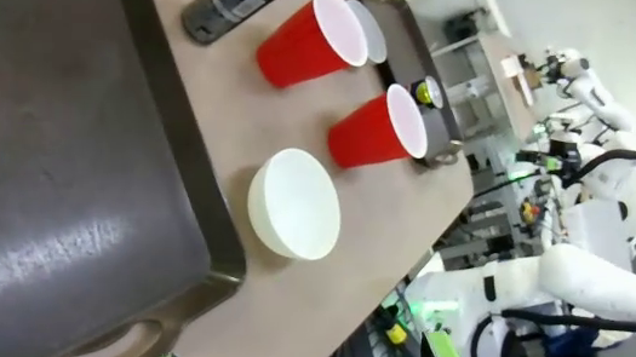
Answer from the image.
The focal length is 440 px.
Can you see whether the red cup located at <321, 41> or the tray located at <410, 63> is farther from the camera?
The tray
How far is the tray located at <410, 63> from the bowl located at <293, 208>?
About 64.4 centimetres
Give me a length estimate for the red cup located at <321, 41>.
About 13.0 centimetres
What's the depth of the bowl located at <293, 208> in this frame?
About 42.8 centimetres
